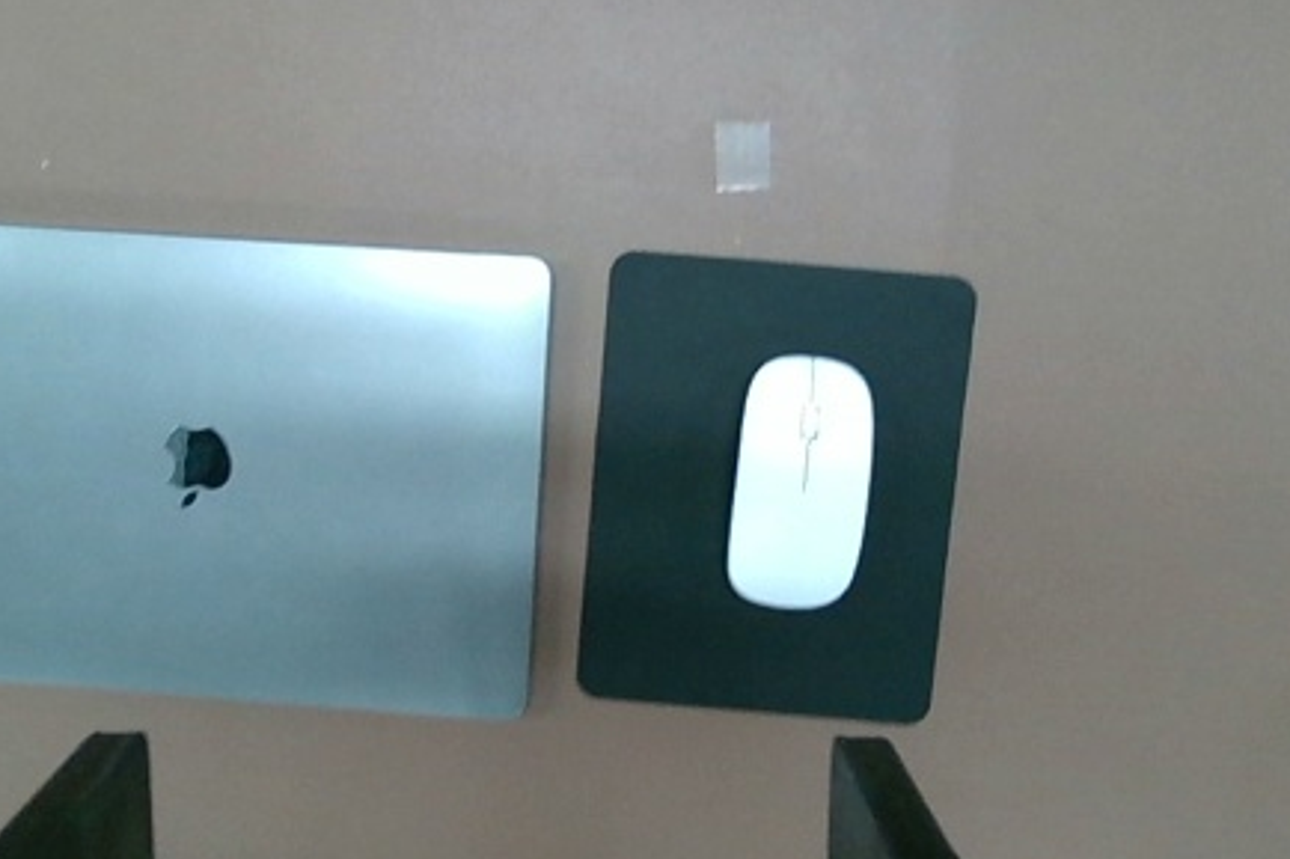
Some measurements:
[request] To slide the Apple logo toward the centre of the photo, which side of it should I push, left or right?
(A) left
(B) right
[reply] (A)
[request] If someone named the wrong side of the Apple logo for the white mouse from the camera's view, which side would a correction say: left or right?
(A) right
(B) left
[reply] (A)
